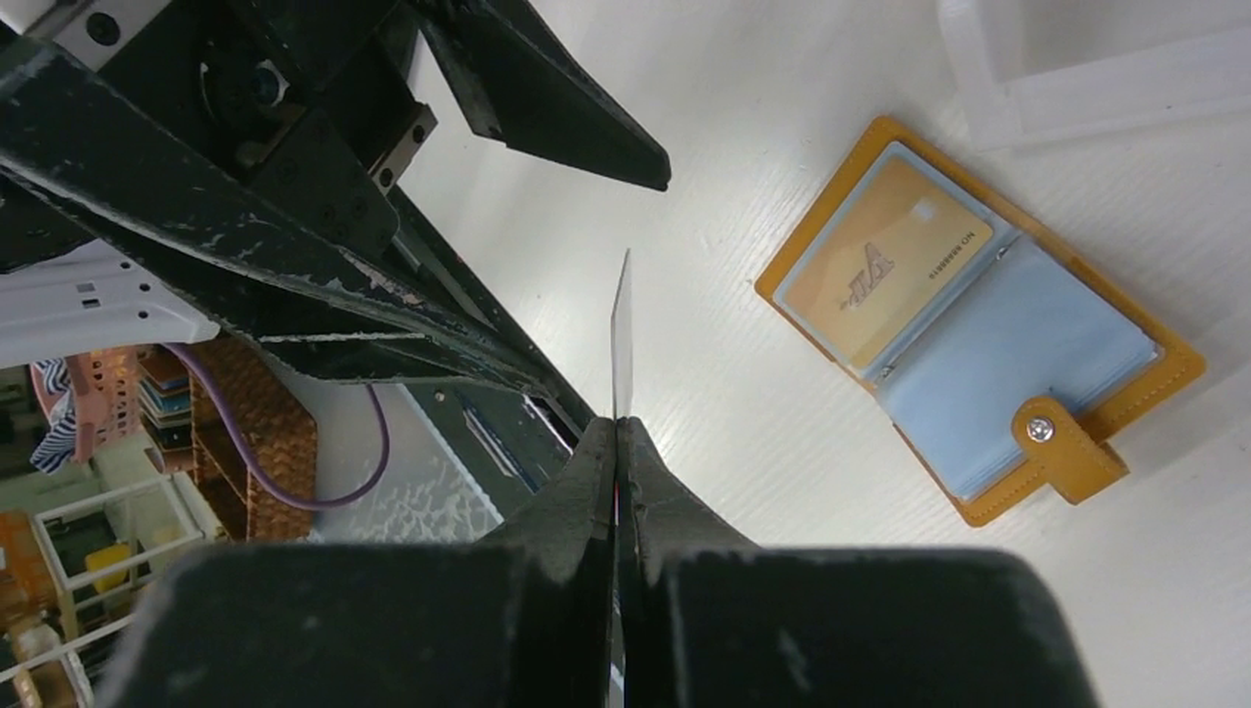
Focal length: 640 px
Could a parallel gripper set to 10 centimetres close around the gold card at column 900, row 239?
yes
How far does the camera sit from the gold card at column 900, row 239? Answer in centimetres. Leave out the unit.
28.1
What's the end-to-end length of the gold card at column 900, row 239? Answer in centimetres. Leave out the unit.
8.7
